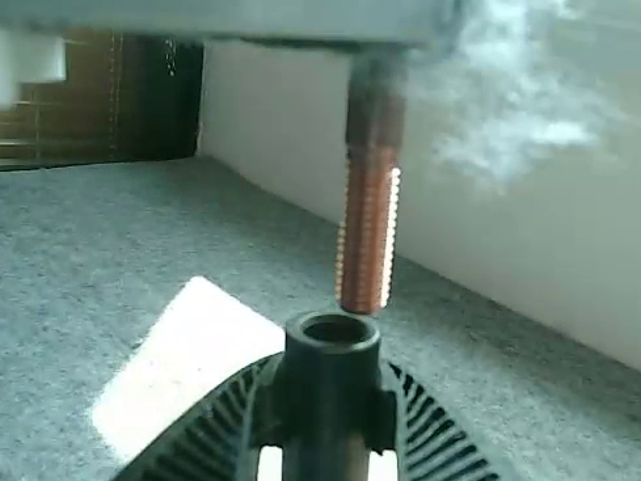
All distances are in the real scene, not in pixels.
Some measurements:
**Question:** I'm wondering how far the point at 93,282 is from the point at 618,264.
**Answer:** 40.1 cm.

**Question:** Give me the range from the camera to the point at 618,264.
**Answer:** 44.7 cm.

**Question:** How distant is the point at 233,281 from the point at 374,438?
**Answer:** 38.3 cm.

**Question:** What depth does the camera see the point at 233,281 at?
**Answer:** 49.0 cm.

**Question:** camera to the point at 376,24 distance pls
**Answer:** 8.1 cm.

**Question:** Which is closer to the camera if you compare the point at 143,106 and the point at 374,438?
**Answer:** The point at 374,438.

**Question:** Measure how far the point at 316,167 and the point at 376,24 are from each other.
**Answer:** 57.9 cm.

